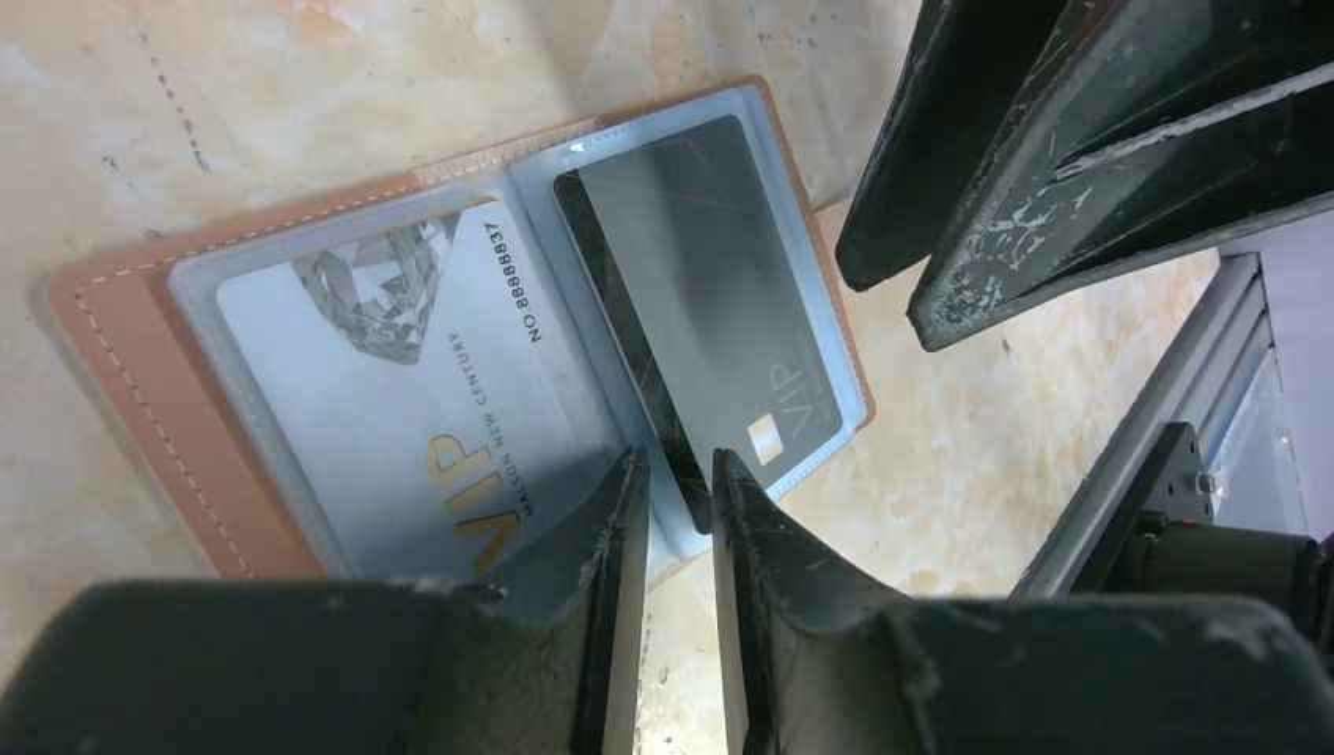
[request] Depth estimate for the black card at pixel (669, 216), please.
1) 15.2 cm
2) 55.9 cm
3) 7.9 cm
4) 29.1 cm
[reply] 1)
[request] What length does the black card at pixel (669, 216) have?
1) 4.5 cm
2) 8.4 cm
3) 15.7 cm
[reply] 2)
